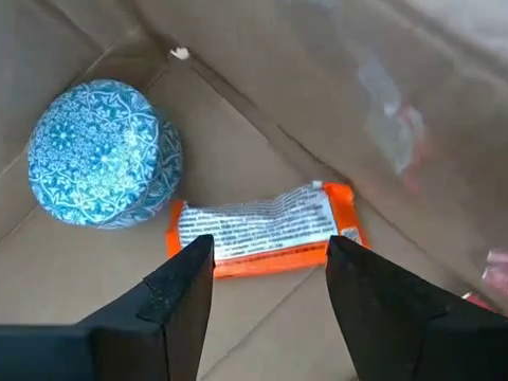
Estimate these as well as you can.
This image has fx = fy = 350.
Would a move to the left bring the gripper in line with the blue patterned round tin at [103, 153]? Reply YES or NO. YES
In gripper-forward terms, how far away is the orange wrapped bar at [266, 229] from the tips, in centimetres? Around 3.1 centimetres forward.
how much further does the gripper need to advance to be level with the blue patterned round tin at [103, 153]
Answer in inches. 1.3 inches forward.
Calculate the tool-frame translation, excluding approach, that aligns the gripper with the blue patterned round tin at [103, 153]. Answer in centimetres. Move 6.3 centimetres left and 2.3 centimetres up.
